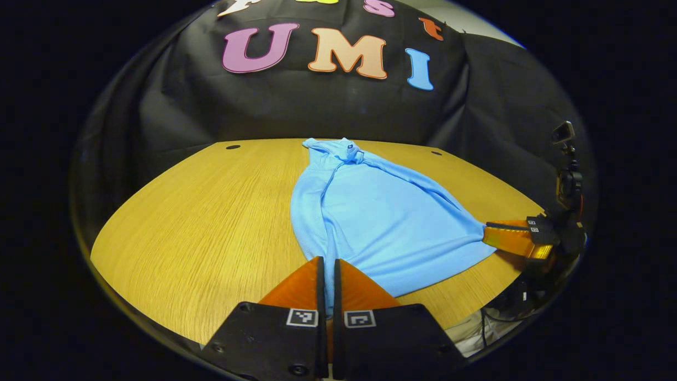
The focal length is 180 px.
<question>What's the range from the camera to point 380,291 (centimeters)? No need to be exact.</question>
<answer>approx. 10 centimeters</answer>
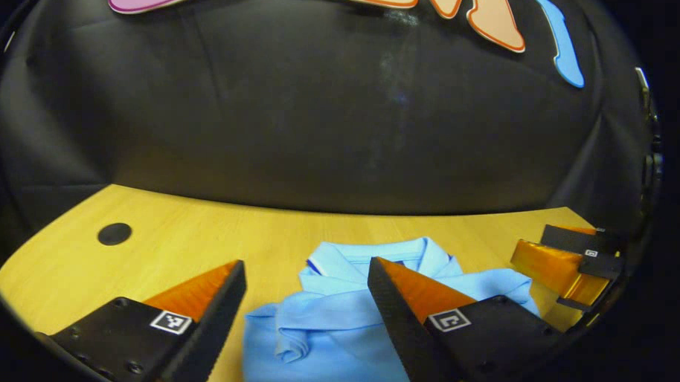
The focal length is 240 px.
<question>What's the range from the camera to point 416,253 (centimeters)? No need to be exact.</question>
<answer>approx. 27 centimeters</answer>
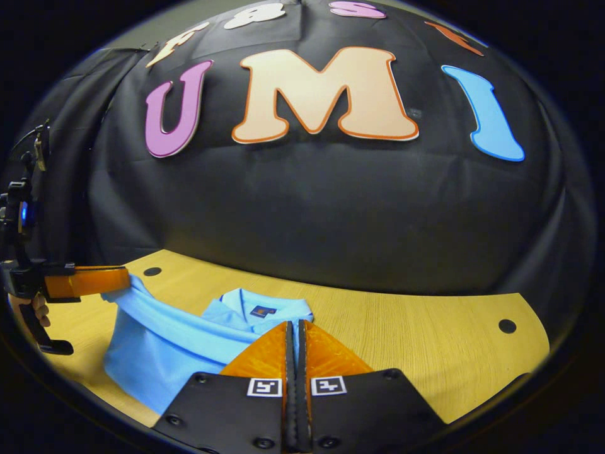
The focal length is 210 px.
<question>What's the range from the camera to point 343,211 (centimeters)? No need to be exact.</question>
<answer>approx. 36 centimeters</answer>
